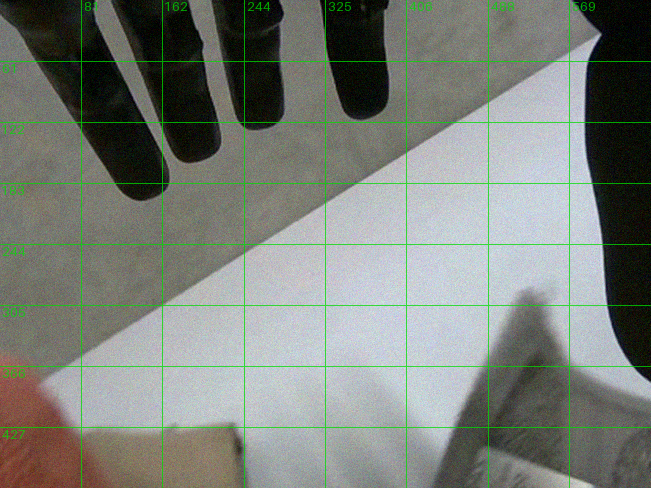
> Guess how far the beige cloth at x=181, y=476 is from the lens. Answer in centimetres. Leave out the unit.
31.7
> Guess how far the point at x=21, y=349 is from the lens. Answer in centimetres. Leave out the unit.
61.2
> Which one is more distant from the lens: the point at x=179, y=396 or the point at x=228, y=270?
point at x=228, y=270
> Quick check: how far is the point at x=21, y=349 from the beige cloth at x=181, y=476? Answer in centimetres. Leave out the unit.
37.0
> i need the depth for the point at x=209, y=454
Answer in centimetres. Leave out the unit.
32.0
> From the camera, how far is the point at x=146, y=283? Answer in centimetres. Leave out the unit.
63.6
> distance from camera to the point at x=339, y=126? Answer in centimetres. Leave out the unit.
66.1
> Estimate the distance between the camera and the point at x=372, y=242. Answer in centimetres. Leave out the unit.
56.4
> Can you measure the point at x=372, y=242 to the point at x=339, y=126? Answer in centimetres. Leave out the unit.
15.8
